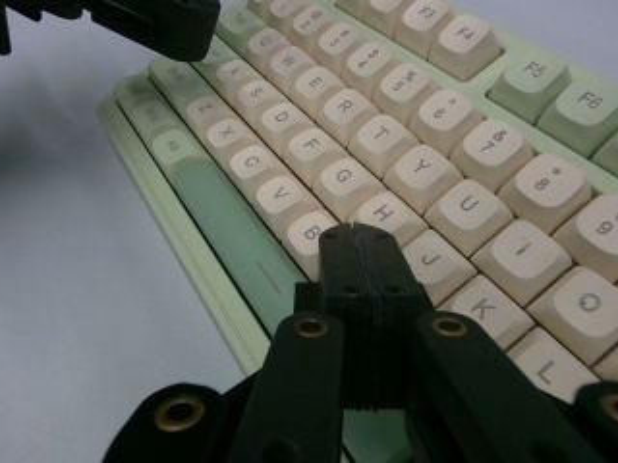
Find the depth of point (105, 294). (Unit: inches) Roughly 6.6 inches from the viewpoint.
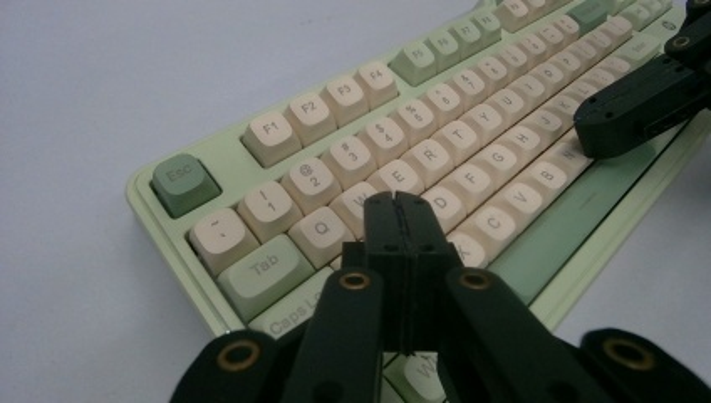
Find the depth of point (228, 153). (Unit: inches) Roughly 5.7 inches from the viewpoint.
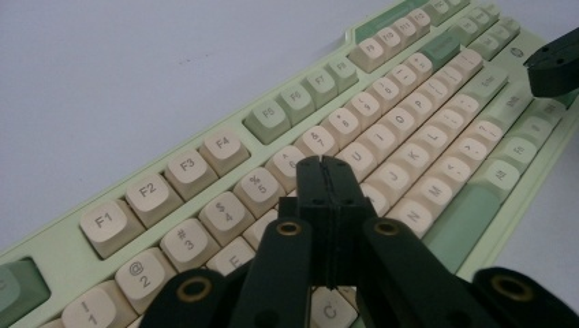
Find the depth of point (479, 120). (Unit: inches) Roughly 6.8 inches from the viewpoint.
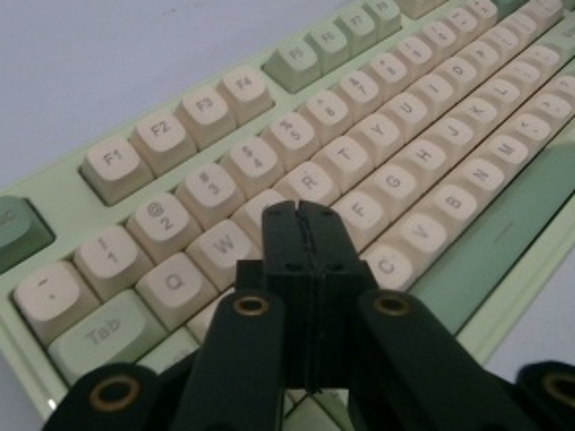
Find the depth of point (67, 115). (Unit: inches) Roughly 7.6 inches from the viewpoint.
